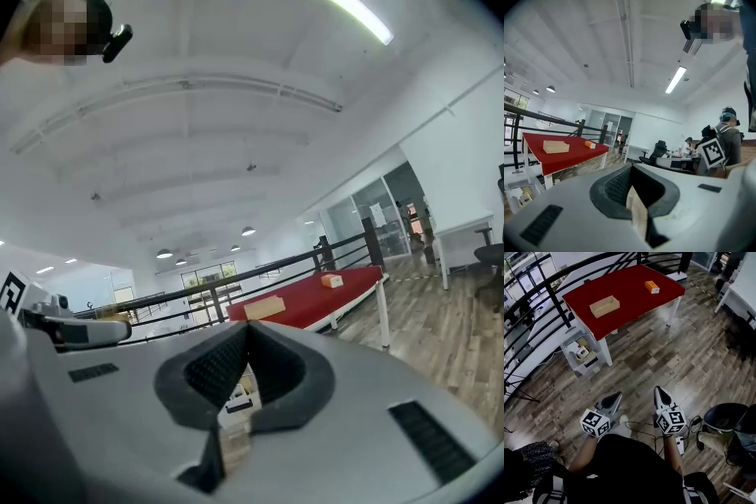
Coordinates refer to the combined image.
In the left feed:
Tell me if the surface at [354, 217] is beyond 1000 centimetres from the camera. No.
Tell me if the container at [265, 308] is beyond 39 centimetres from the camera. Yes.
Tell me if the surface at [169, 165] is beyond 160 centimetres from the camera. Yes.
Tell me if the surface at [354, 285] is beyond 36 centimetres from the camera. Yes.
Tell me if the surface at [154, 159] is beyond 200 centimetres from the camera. Yes.
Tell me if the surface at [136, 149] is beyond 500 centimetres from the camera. No.
